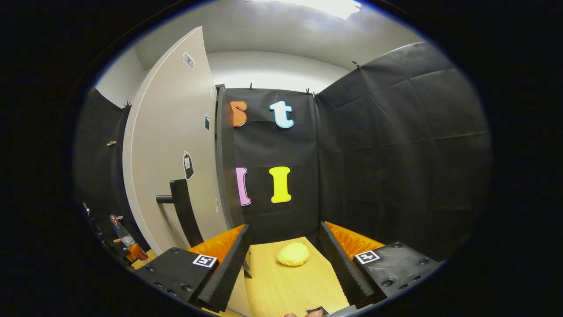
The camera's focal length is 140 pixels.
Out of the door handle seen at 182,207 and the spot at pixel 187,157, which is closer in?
The door handle seen at 182,207 sits closer.
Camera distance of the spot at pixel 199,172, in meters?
Maybe 0.217 m.
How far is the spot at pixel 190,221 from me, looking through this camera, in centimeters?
About 9.6 cm from the camera.
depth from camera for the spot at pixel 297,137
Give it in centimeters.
Maybe 92.8 cm.
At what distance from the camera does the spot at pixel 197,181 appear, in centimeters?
Somewhere near 20.0 cm.
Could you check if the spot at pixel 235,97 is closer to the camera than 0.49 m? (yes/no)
no
